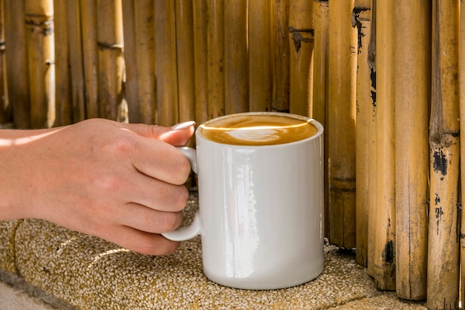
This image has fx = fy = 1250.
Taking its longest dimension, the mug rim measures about 8.2 cm.
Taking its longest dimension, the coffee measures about 7.5 cm.
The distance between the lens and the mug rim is 83.9 cm.
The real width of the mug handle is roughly 2.7 cm.
